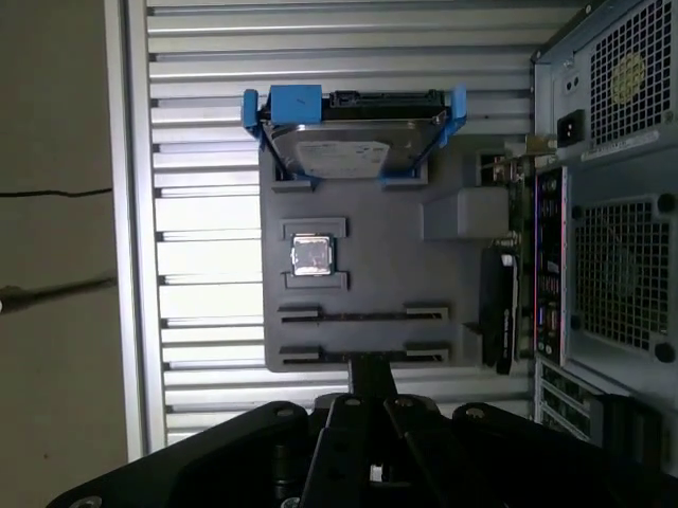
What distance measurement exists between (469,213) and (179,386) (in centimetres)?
30.0

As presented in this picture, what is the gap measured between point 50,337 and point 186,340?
3.433 feet

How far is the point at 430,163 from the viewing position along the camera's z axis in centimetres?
36.7

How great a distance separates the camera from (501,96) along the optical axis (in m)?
0.371

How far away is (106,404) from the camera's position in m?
1.172

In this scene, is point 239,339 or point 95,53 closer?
point 239,339

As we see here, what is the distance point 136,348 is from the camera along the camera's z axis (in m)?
0.374

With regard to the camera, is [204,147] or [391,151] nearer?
[391,151]

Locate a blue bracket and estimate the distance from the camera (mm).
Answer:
(458, 105), 209 mm

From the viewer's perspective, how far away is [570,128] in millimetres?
332

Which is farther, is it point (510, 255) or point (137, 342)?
point (137, 342)

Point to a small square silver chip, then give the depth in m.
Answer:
(314, 256), 0.356 m

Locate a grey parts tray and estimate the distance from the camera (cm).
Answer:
(370, 296), 37.0 cm

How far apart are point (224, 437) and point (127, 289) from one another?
32.0cm

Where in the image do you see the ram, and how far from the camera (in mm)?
[366, 316], 367 mm

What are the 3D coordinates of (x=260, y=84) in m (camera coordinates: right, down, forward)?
(-0.070, -0.155, 0.368)

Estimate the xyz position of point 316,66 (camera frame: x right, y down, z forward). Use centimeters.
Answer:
(-2.1, -17.0, 36.8)

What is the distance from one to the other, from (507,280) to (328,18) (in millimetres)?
271

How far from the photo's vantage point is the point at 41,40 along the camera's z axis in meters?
1.139

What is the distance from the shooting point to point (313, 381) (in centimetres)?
38.1

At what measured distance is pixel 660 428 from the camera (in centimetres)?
22.7
